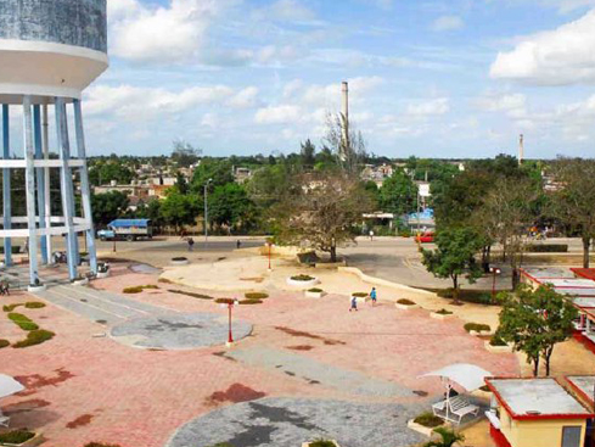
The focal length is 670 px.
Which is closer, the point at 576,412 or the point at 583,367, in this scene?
the point at 576,412

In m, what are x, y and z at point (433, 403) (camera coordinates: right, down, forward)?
(5.16, 6.82, 25.01)

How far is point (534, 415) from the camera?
63.8 ft

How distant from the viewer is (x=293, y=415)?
24.0 metres

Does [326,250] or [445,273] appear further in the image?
[326,250]

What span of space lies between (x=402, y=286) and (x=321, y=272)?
8.75m

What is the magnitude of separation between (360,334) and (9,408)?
17444 mm

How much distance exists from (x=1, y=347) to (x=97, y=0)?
86.4 ft

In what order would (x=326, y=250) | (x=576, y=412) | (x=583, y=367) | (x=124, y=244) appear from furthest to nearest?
(x=124, y=244) → (x=326, y=250) → (x=583, y=367) → (x=576, y=412)

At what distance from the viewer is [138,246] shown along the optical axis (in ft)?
230

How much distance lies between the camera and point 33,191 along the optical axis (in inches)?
1807

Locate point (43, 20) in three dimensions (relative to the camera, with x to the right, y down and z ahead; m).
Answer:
(-16.40, -13.10, 43.44)

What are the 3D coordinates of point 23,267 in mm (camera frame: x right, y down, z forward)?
(-22334, 3590, 54663)

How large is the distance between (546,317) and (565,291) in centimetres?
1075

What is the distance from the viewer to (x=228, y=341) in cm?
3316

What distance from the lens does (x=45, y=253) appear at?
56.0m

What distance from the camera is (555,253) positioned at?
62761 millimetres

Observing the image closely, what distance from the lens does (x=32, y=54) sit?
43.4 m

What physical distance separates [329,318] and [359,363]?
337 inches

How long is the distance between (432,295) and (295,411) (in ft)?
71.5

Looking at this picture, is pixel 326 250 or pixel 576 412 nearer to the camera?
pixel 576 412

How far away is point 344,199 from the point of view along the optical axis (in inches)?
2113

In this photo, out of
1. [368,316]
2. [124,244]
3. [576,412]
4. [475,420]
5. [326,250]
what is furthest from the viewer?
[124,244]
